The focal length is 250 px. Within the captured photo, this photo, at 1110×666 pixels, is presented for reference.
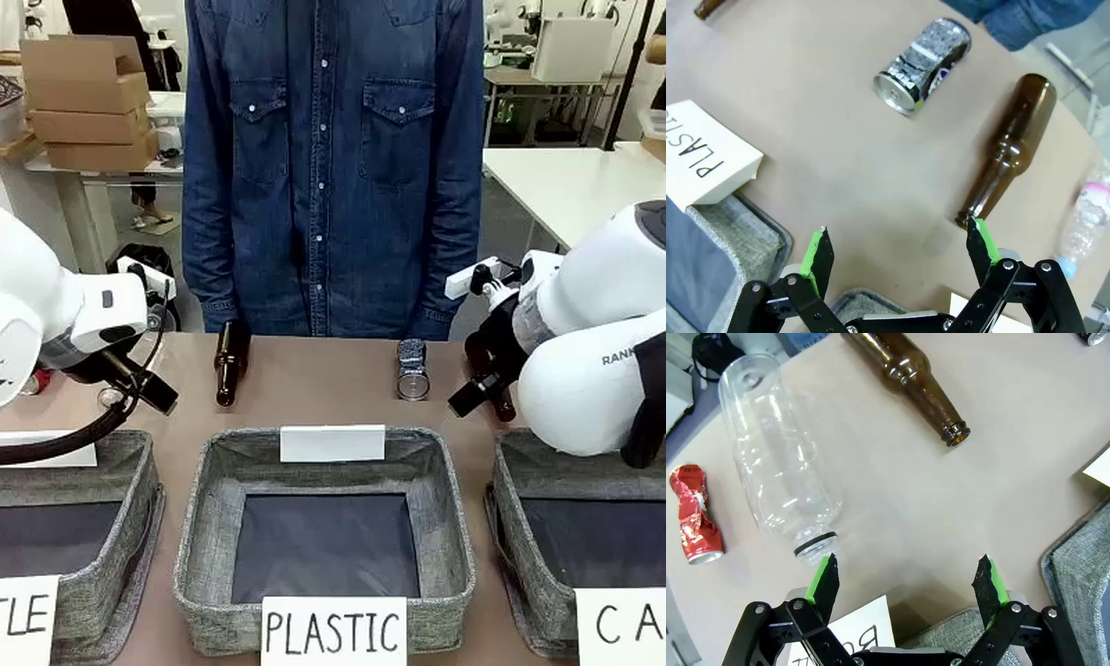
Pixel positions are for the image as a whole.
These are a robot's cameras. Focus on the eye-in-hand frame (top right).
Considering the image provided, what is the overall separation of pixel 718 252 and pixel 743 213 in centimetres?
7.8

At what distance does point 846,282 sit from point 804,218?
0.078 meters

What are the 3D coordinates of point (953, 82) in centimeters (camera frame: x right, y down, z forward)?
(7.6, -10.2, 27.5)

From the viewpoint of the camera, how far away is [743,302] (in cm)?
8.0

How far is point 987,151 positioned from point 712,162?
256 millimetres

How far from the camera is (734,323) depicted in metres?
0.070

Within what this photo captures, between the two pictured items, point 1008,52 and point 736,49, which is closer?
point 736,49

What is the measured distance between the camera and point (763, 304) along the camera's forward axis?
0.275 ft

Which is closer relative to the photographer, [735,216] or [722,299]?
[735,216]

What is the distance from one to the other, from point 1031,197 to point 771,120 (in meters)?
0.310

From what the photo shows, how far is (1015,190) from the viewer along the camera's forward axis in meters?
0.270

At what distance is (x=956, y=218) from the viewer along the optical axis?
0.235m

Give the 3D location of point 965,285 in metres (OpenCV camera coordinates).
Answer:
(0.086, 0.127, 0.252)

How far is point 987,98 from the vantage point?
0.912ft

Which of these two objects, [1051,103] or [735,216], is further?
[1051,103]

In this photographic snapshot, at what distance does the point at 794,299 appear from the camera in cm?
8.4

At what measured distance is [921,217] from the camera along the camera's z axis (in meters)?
0.254
